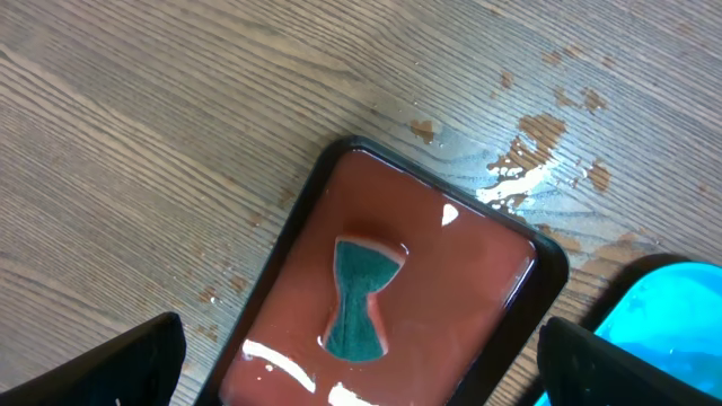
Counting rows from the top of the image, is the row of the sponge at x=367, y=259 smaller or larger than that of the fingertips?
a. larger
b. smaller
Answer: b.
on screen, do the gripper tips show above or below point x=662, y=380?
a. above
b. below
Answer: a.
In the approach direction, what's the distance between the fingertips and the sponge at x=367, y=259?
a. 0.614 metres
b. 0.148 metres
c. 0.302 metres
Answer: b.
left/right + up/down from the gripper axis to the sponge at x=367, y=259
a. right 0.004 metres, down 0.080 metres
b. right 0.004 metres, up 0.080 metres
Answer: a.
